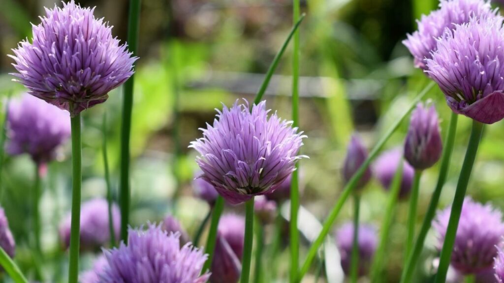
Q: Hey, how wide's the purple bud at (423, 138)? Reply in plain English.
A: Edge to edge, the purple bud at (423, 138) spans 1.0 centimetres.
Q: How long is the purple bud at (423, 138)? Reply in plain English.
A: Measured end to end, the purple bud at (423, 138) is approximately 1.9 centimetres.
